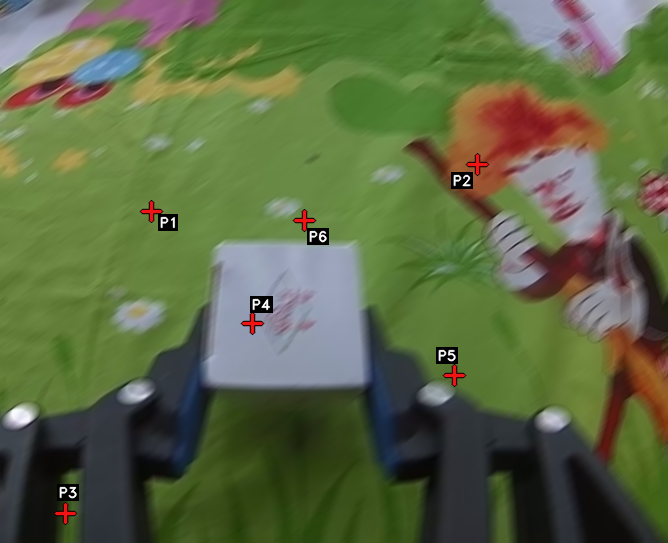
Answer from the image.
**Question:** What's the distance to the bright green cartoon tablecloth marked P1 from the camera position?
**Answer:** Around 16.5 centimeters.

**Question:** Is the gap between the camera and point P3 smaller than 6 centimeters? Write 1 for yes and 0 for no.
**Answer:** 0

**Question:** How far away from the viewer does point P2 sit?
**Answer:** Roughly 19.1 centimeters from the viewpoint.

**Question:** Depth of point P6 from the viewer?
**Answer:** Close to 16.9 centimeters.

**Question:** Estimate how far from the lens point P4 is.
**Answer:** Close to 9.7 centimeters.

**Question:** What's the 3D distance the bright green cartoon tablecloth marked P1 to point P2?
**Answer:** About 16.0 centimeters apart.

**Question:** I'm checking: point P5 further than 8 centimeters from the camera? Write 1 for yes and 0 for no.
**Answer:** 1

